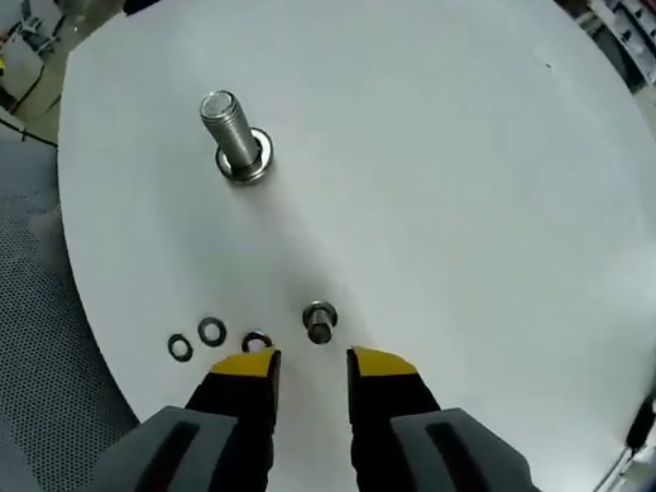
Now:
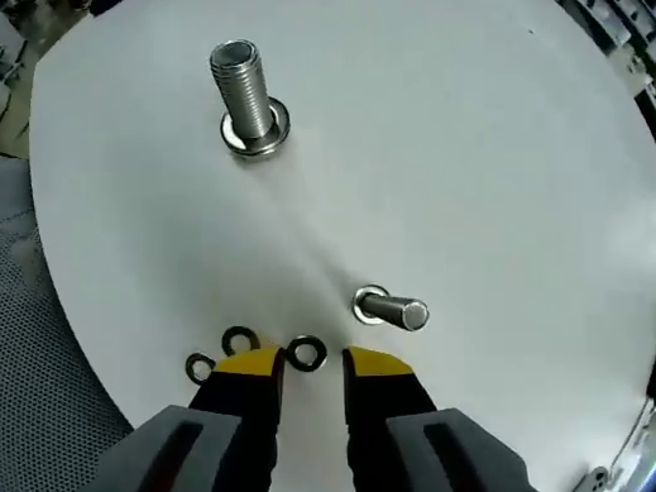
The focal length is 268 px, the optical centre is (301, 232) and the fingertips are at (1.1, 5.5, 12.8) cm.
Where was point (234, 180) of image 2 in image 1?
[226, 199]
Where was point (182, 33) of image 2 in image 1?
[201, 49]
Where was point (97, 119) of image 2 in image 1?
[120, 122]
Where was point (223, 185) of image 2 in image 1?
[215, 201]
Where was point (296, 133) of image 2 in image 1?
[283, 160]
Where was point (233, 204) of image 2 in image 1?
[222, 219]
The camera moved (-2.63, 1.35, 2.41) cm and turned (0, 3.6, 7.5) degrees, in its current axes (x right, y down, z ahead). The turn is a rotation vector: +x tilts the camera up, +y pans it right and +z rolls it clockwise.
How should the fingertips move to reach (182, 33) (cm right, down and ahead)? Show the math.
In image 1: (201, 49)
Lens distortion: too large to triangulate
Depth by eye ~ 17.1 cm
Right of the camera ~ -10.5 cm
Down from the camera ~ -17.7 cm
From the fingertips = (right, down, depth) - fingertips = (-10.5, -17.7, 17.1) - (1.1, 5.5, 12.8) = (-11.6, -23.2, 4.3) cm
Would the fingertips close on that exact spot? no
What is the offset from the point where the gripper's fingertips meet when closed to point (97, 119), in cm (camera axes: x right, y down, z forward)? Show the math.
In image 1: (120, 122)
Lens distortion: too large to triangulate
Depth by eye ~ 15.5 cm
Right of the camera ~ -16.4 cm
Down from the camera ~ -9.1 cm
From the fingertips = (right, down, depth) - fingertips = (-16.4, -9.1, 15.5) - (1.1, 5.5, 12.8) = (-17.5, -14.6, 2.7) cm
Would the fingertips close on that exact spot? no
